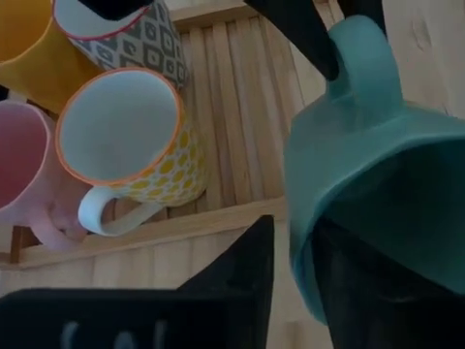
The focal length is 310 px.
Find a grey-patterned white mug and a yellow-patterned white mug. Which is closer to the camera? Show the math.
Grey-patterned white mug: pixel (133, 42), depth: about 24.1 cm
Yellow-patterned white mug: pixel (130, 150), depth: about 21.8 cm
Depths: 21.8 < 24.1
Answer: yellow-patterned white mug
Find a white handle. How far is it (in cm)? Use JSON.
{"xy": [100, 194], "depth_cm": 19.6}
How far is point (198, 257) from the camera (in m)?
0.278
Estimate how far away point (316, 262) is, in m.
0.099
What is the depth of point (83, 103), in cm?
21.4
